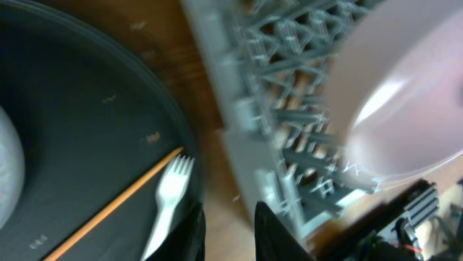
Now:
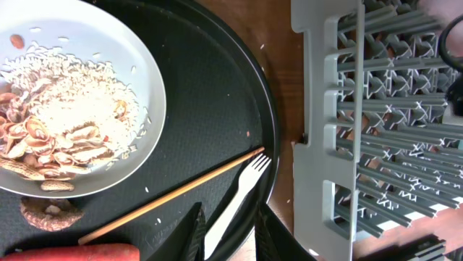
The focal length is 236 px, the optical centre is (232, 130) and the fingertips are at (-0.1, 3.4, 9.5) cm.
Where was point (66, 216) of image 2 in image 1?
out of view
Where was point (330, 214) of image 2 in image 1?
[285, 200]
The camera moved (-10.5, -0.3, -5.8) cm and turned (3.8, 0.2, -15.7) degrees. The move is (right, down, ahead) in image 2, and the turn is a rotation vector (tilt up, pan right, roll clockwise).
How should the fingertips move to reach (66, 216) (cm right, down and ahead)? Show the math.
In image 1: out of view, so can't triangulate
Estimated depth ≈ 22.2 cm
Right of the camera ≈ -15.9 cm
Down from the camera ≈ 8.2 cm
From the fingertips = (right, down, depth) - fingertips = (-15.9, 8.2, 22.2) - (-0.1, 3.4, 9.5) = (-15.8, 4.8, 12.7) cm
Would the fingertips close on that exact spot? no
